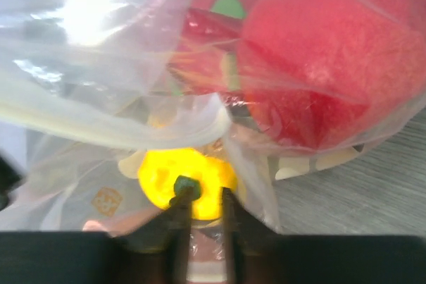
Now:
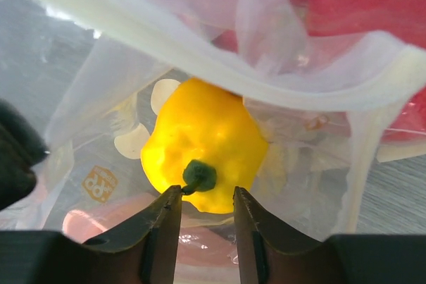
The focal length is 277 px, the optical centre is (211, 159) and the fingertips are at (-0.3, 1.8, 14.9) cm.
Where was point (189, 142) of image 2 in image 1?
[174, 161]
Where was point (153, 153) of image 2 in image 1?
[147, 173]
